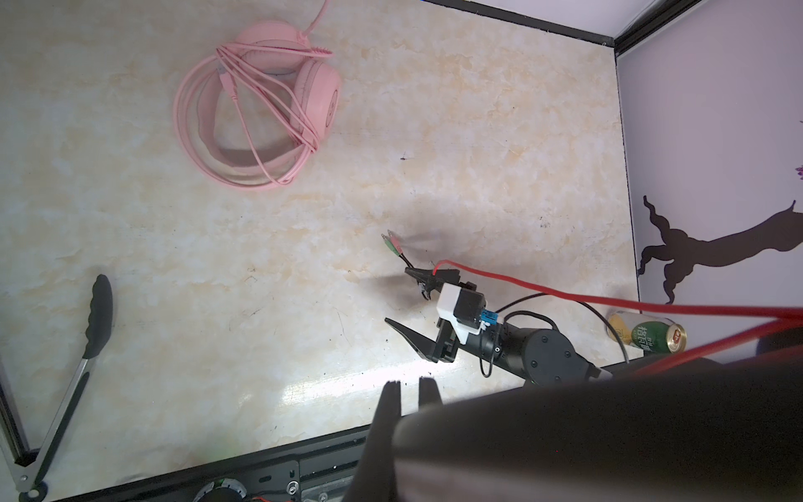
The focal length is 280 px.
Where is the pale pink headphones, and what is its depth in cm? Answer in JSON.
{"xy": [272, 51], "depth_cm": 35.4}
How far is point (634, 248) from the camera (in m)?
0.719
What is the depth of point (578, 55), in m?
0.658
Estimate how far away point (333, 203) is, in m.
0.458
